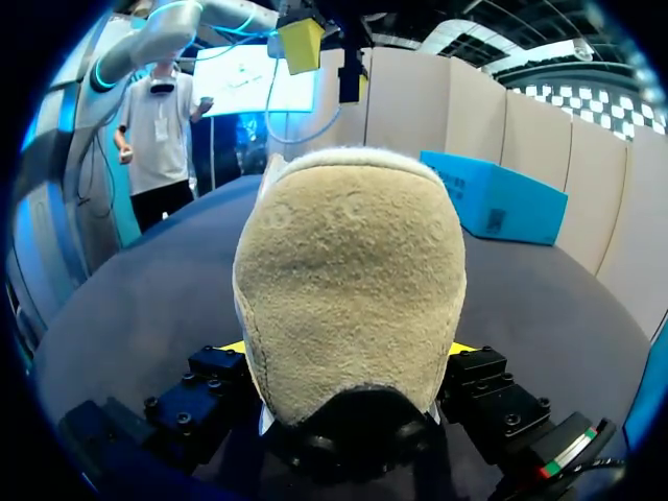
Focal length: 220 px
Is the spot at (205, 278) in excess of 9 centimeters from the lens? Yes or no?
yes
How much greater is the camera distance to the spot at (324, 92) than to the spot at (318, 302)? (Unit: centimetres)
146.3
Hey, which is nearer the camera, the spot at (180, 320) or the spot at (194, 257)?
spot at (180, 320)
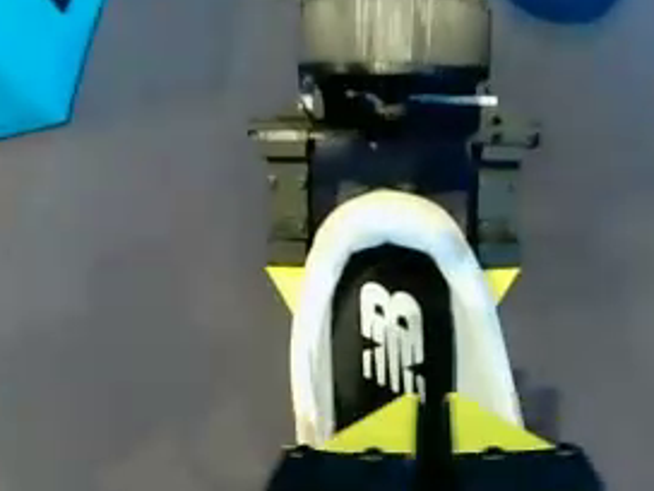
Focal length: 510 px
Is the spot at (530, 400) in excess of 50 centimeters from the lens? Yes or no?
no
How much greater is the camera distance to the spot at (236, 321) than to the spot at (280, 217)? (Unit: centimetres)
6.4
Hey, which is nearer the camera, the spot at (159, 444) or the spot at (330, 15)?
spot at (330, 15)
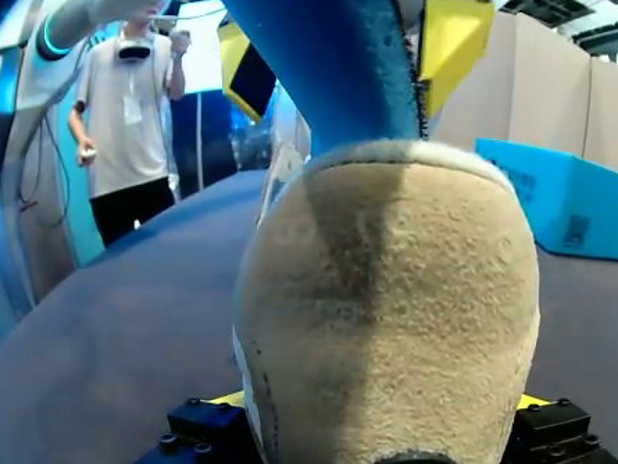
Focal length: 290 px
Is the spot at (182, 300) in excess of 10 centimeters from the lens? Yes or no?
yes
How much greater is the camera distance to the spot at (193, 171) than to the spot at (136, 291)? (Unit: centimetres)
173.9
Hey, which is nearer the camera, the spot at (615, 175) or the spot at (247, 54)?
spot at (247, 54)
